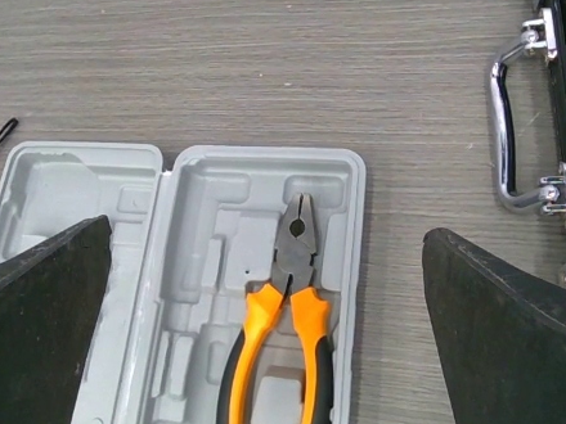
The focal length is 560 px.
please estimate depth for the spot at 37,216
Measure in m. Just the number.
0.388

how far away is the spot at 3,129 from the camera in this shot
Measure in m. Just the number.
0.418

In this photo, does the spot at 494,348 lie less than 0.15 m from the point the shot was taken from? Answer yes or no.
Yes

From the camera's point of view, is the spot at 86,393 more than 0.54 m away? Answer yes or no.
No

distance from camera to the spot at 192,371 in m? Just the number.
0.323

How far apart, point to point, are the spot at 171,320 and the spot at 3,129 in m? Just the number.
0.215

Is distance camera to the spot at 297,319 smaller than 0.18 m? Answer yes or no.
No

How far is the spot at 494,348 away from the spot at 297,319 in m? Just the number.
0.208

